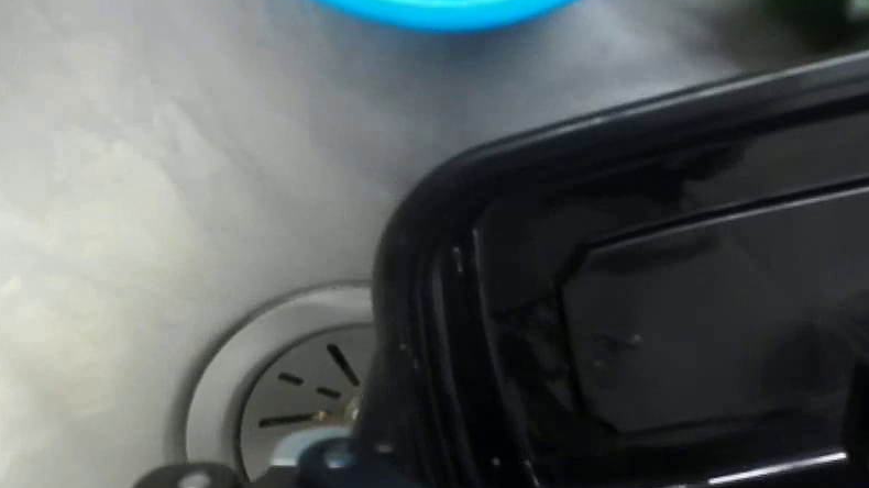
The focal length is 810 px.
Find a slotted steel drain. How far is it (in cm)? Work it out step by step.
Position in the image: (277, 391)
Edges: (250, 320), (306, 430)
Apparent size = √((306 - 250)² + (430 - 320)²) = 123 px
True size ≈ 3.7 cm
Distance from the camera = focal length × true size / apparent size = 810 × 3.7 / 123 = 24.4 cm
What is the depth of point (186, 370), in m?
0.23
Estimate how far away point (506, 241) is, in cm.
21.3
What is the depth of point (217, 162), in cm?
20.8
